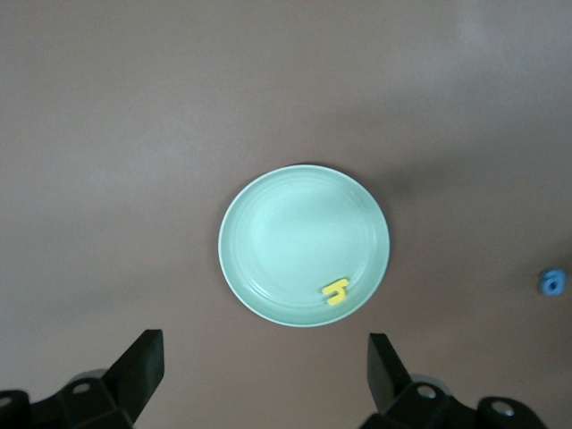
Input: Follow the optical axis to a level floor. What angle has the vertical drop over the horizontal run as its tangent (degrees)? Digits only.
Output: 77
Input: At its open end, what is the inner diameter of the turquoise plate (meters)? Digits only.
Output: 0.190
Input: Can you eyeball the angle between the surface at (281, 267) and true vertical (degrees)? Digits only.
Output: 89
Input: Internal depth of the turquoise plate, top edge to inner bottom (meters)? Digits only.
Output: 0.022
